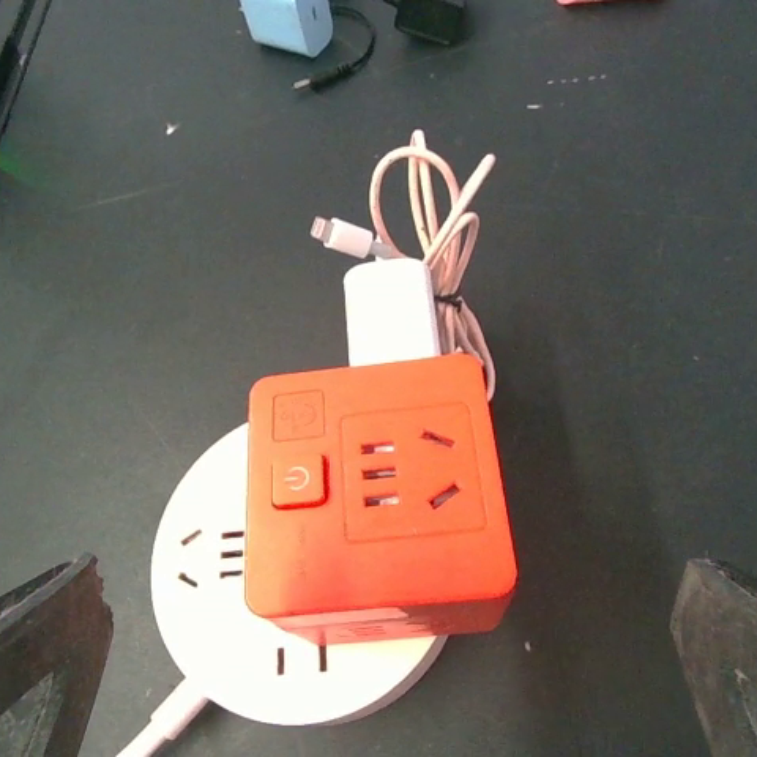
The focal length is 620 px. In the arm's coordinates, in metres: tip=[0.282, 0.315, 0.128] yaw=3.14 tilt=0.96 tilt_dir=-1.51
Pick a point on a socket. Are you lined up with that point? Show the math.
Socket: pixel (259, 671)
Going straight down, the gripper lands at: (417, 646)
Gap right in the picture ≈ -0.047 m
Gap up in the picture ≈ -0.004 m
Picture right, in the arm's axes = (cos(yaw), sin(yaw)) = (cos(3.14), sin(3.14)) = (-1.000, 0.002)
Picture up, in the arm's axes = (-sin(yaw), cos(yaw)) = (-0.002, -1.000)
Move = gap right × picture right + gap up × picture up = -0.047 × (-1.000, 0.002) + (-0.004) × (-0.002, -1.000) = (0.047, 0.004) m
New position = tip + move = (0.282, 0.315) + (0.047, 0.004) = (0.329, 0.319) m
Length of the move = √(0.047² + 0.004²) = 0.047 m
Lined up (within 0.02 m)? 0.047 ≥ 0.02, so no
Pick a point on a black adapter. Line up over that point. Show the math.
Black adapter: pixel (445, 30)
Going straight down, the gripper lands at: (417, 646)
Gap right in the picture ≈ 0.023 m
Gap up in the picture ≈ 0.318 m
Picture right, in the arm's axes = (cos(yaw), sin(yaw)) = (cos(3.14), sin(3.14)) = (-1.000, 0.002)
Picture up, in the arm's axes = (-sin(yaw), cos(yaw)) = (-0.002, -1.000)
Move = gap right × picture right + gap up × picture up = 0.023 × (-1.000, 0.002) + 0.318 × (-0.002, -1.000) = (-0.024, -0.318) m
New position = tip + move = (0.282, 0.315) + (-0.024, -0.318) = (0.258, -0.003) m
Length of the move = √((-0.024)² + (-0.318)²) = 0.319 m
Lined up before the move (within 0.02 m)? 0.319 ≥ 0.02, so no
